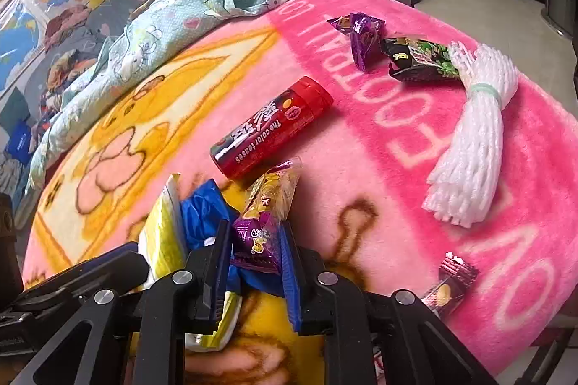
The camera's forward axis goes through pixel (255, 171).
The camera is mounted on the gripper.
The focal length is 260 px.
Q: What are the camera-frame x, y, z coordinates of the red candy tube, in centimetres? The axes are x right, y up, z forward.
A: (1.1, 2.4, 17.1)
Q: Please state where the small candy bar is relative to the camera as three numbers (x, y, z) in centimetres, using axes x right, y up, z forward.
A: (8.2, -4.8, 7.7)
